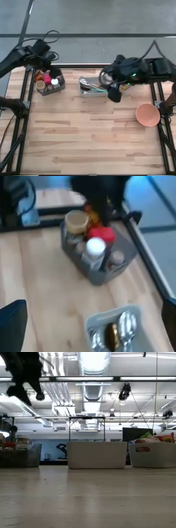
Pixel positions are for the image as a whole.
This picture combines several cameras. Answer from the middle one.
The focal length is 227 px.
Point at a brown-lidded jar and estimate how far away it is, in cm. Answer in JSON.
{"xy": [77, 220], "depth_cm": 60.3}
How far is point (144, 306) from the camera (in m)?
0.603
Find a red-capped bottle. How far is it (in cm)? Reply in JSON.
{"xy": [100, 234], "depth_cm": 59.7}
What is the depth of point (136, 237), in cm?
72.5
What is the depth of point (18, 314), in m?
0.091
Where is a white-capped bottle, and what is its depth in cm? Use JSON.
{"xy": [95, 249], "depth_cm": 54.4}
